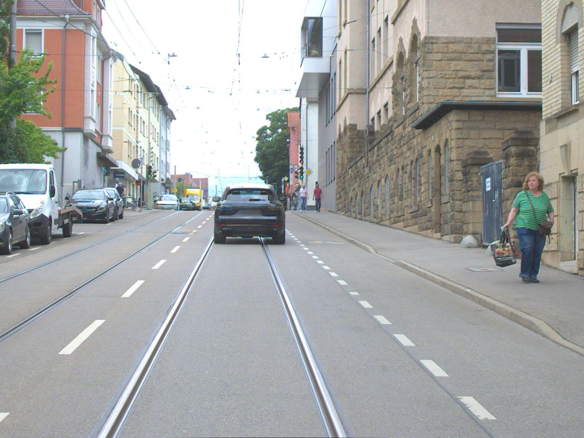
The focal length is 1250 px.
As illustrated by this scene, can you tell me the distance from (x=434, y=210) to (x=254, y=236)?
6.73 metres

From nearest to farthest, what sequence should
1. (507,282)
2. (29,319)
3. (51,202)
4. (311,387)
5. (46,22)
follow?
(311,387), (29,319), (507,282), (51,202), (46,22)

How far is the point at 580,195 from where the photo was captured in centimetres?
2216

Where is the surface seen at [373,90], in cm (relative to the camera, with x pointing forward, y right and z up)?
(6478, 421, 661)

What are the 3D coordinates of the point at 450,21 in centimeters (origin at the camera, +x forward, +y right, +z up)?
(3841, 486, 602)

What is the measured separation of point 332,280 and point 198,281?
7.74 feet

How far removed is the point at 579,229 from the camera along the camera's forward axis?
22095 mm

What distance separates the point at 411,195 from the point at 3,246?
1840cm

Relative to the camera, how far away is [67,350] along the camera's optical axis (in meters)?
11.9

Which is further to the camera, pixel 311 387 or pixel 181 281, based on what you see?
pixel 181 281

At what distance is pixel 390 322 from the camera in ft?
48.7

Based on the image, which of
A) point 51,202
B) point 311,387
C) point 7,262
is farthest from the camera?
point 51,202

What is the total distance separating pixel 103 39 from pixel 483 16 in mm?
39910

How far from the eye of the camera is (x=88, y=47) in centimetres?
7301

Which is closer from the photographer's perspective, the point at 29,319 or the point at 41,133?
the point at 29,319

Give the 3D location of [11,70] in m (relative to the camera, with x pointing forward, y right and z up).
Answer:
(47.83, -10.76, 5.64)

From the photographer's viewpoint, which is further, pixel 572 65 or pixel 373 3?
pixel 373 3

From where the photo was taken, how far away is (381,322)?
14.7 metres

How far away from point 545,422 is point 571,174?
45.9 ft

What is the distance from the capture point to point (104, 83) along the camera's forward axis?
75422 millimetres

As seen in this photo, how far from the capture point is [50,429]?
8096 millimetres

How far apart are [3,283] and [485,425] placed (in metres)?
12.7

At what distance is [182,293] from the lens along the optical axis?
18.2 metres
